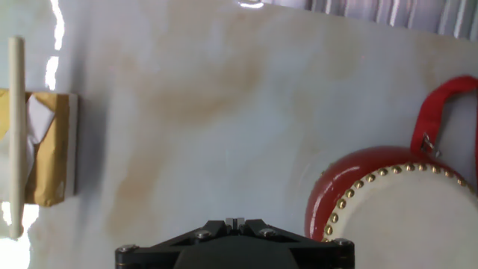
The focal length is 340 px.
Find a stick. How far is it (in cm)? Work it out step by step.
Position in the image: (16, 41)
Endpoints: (17, 36), (17, 237)
Apparent size = 237 − 36 = 201 px
Real size ≈ 21.3 cm
Depth = focal length × real size / apparent size = 340 × 21.3 / 201 = 36.0 cm
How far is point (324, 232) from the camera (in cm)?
32.2
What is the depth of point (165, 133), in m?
0.420
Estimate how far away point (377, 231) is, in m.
0.309
